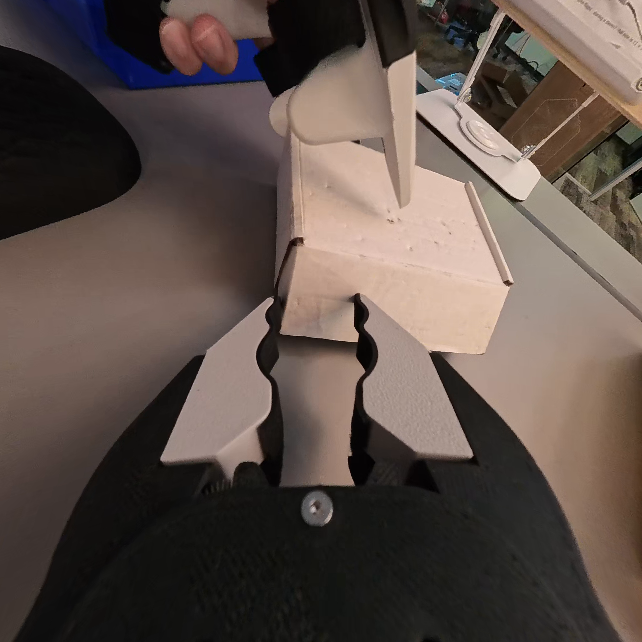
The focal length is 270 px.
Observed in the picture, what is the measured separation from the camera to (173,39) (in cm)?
12.3

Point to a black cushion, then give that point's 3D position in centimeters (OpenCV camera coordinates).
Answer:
(52, 156), at (-14.6, -8.9, 14.6)

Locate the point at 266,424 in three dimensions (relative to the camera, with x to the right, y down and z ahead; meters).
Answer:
(-0.014, 0.027, 0.071)

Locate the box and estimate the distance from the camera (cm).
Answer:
(389, 278), 15.3 cm

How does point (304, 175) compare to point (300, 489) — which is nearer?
point (300, 489)

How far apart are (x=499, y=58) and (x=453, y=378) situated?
637.5 cm

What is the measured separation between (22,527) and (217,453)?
0.103m

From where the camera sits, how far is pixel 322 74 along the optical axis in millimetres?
119

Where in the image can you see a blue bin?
(104, 45)

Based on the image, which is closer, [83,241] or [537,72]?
[83,241]

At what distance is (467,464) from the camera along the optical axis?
61 millimetres

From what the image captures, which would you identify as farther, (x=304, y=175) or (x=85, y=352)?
(x=304, y=175)

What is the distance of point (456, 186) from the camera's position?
0.220 meters

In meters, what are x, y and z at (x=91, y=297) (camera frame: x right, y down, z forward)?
(-0.120, -0.012, 0.140)

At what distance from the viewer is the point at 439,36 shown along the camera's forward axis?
3.799m

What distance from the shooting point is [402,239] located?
0.165m

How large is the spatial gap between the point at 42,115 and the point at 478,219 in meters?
0.289

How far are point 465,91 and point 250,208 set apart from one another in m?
0.449

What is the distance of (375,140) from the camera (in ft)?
1.044

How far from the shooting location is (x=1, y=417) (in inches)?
4.32
